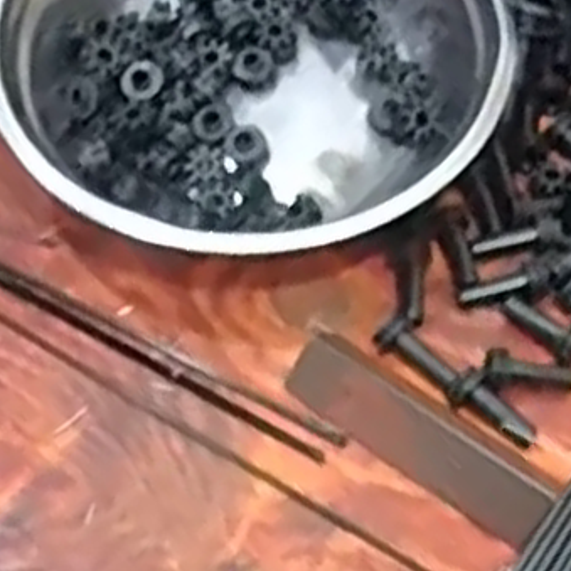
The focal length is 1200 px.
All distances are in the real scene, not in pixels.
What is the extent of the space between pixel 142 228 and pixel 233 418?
87mm

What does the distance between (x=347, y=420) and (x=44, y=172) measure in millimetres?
167

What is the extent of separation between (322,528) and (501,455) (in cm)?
7.6

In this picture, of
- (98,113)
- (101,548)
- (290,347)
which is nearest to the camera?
(101,548)

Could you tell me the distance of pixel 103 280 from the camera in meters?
0.531

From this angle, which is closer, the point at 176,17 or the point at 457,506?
the point at 457,506

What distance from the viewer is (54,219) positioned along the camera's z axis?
1.791 ft

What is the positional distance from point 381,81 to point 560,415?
0.611 feet

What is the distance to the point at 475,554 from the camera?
0.448m

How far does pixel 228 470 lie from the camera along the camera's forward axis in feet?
1.557

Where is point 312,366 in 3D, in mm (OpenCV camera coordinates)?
(11, 33, 488)

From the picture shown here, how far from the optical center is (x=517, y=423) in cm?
47.6

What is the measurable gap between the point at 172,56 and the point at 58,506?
22.3 cm

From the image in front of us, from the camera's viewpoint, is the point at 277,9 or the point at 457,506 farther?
the point at 277,9

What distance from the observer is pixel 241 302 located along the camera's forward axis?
0.523m

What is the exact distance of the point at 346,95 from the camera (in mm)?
579

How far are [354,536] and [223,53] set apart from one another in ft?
0.808

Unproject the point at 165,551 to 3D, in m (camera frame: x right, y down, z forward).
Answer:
(-0.045, 0.100, 0.453)

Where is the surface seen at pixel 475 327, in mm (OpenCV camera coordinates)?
(81, 18, 511)

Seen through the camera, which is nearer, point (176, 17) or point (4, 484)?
point (4, 484)

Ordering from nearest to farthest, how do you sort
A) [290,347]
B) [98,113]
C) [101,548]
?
1. [101,548]
2. [290,347]
3. [98,113]

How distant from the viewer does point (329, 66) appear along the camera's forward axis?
588mm

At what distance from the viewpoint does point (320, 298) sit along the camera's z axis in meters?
0.522
